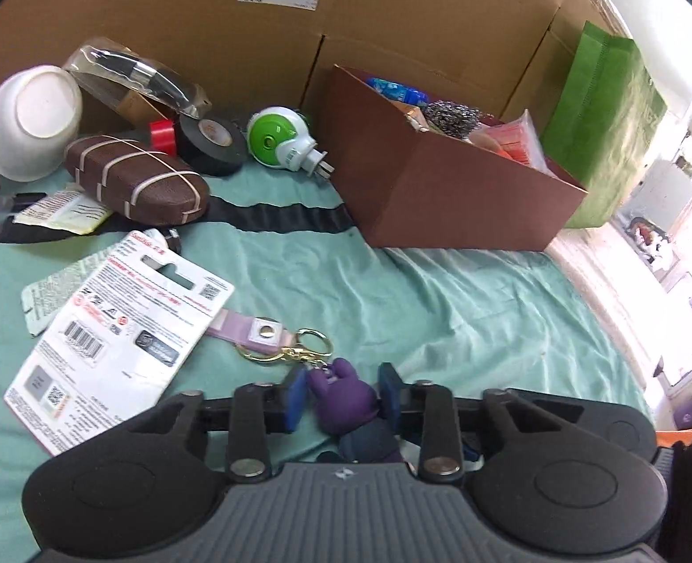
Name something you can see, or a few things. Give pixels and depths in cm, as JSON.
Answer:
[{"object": "purple soft-rubber rabbit figure keychain", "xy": [346, 401], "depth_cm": 13.5}, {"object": "brown cardboard box", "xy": [450, 199], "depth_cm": 24.7}, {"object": "mint-green cloth", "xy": [459, 310], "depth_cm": 24.2}, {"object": "white printed packaging card", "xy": [114, 333], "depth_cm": 13.6}]

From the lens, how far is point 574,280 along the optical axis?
0.363 metres

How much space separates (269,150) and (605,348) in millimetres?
413

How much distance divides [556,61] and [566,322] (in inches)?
17.47

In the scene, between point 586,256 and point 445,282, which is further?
point 586,256

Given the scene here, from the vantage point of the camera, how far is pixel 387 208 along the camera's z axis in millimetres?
235

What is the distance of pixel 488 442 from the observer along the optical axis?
2.89 inches

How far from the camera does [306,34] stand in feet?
0.885

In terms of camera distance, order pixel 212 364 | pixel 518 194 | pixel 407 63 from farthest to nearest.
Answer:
pixel 407 63 > pixel 518 194 > pixel 212 364

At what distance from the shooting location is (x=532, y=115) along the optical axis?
0.467 metres

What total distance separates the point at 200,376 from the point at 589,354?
13.62 inches

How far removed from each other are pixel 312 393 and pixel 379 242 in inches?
5.72

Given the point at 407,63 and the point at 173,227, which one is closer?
the point at 173,227

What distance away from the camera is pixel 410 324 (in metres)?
0.218

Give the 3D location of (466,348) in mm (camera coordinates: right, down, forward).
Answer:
(83, 46, 214)

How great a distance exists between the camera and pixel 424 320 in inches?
8.83

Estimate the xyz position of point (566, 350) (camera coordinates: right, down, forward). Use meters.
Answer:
(0.209, 0.063, 0.257)

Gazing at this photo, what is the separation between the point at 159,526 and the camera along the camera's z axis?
38 mm
